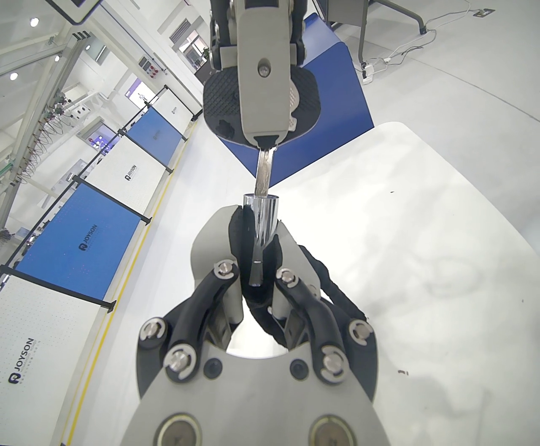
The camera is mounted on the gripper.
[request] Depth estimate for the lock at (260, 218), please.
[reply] Measured from the camera, the lock at (260, 218) is 0.10 metres away.
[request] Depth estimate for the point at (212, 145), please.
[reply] Measured from the camera, the point at (212, 145) is 3.48 metres away.
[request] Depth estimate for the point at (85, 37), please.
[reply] Measured from the camera, the point at (85, 37) is 3.76 metres away.
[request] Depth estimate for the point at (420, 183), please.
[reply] Measured from the camera, the point at (420, 183) is 0.37 metres away.
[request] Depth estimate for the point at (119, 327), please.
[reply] Measured from the camera, the point at (119, 327) is 2.14 metres away.
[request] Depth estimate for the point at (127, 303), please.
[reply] Measured from the camera, the point at (127, 303) is 2.33 metres away.
